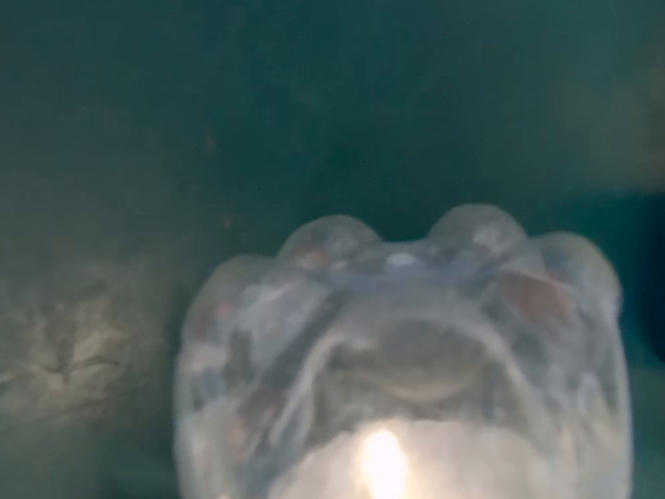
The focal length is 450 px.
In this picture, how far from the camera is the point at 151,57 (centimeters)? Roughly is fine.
Measured from the camera, the point at 151,57 is 8 centimeters away.

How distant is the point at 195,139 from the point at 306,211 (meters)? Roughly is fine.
The point at 306,211 and the point at 195,139 are 0.02 meters apart.

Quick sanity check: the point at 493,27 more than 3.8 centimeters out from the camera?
yes

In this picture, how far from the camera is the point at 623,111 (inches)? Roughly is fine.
The point at 623,111 is at a depth of 4 inches.

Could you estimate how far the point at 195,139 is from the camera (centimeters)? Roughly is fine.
The point at 195,139 lies at roughly 8 centimeters from the camera.

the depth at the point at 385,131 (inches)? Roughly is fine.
From the viewpoint of this photo, the point at 385,131 is 3 inches away.

